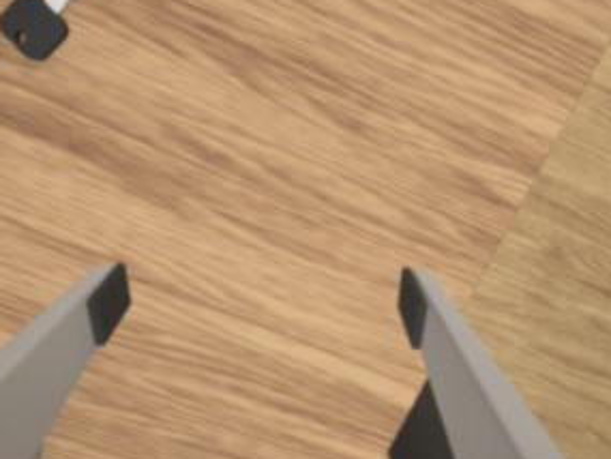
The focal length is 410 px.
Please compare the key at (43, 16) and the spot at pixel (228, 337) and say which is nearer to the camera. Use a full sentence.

Of the key at (43, 16) and the spot at pixel (228, 337), the one in front from the camera's view is the key at (43, 16).

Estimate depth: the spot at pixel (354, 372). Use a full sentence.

From where the picture was taken, the spot at pixel (354, 372) is about 19.1cm away.

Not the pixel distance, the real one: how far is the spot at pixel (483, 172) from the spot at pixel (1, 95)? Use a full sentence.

The segment joining the spot at pixel (483, 172) and the spot at pixel (1, 95) has a length of 19.3cm.

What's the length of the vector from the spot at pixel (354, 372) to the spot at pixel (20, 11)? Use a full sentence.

The distance of the spot at pixel (354, 372) from the spot at pixel (20, 11) is about 19.5cm.

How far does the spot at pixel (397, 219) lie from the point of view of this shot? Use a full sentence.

From the lens, the spot at pixel (397, 219) is about 17.4cm away.

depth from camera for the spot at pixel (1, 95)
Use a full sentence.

From the viewpoint of this photo, the spot at pixel (1, 95) is 15.7cm away.

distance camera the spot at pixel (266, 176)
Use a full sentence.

Measured from the camera, the spot at pixel (266, 176) is 16.8cm away.

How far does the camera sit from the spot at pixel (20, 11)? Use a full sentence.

The distance between the lens and the spot at pixel (20, 11) is 14.7cm.

